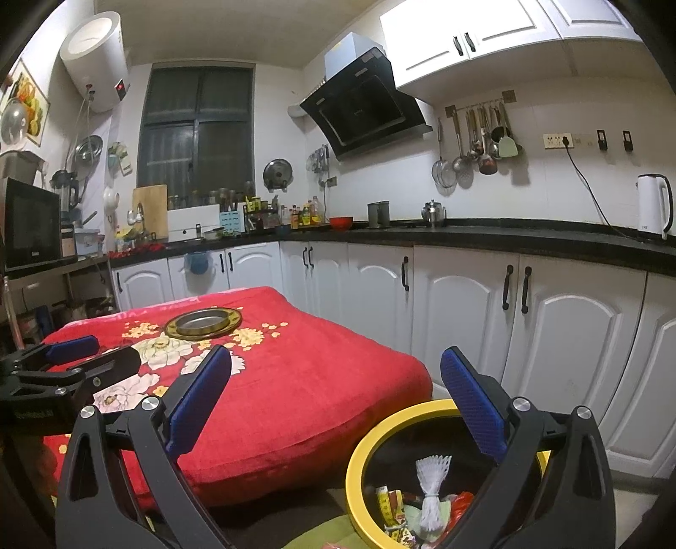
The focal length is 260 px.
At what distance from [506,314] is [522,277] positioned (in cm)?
11.8

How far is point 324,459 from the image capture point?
25.4cm

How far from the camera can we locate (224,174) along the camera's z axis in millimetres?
2133

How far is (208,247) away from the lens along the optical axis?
1.592 metres

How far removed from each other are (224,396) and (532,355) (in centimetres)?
74.3

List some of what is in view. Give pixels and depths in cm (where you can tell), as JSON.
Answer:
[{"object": "kettle", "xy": [653, 206]}, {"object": "yellow-rimmed trash bin", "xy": [359, 448], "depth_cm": 27.5}, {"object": "white foam net", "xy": [431, 490]}]

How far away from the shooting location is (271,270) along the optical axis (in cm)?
185.1

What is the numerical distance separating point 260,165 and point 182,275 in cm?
131.9

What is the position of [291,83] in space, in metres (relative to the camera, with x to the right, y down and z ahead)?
(-0.492, -2.130, 2.249)

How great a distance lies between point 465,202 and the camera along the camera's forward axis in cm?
120.2

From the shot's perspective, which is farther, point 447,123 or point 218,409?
point 447,123

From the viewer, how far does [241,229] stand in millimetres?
2204

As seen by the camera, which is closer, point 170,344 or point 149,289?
point 170,344

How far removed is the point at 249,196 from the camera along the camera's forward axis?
88.22 inches

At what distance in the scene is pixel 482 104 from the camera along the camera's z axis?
36.98 inches

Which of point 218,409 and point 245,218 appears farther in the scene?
point 245,218

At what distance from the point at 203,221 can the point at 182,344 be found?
1.900 m

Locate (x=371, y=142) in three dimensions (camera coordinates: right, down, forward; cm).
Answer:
(23.8, -90.2, 155.9)
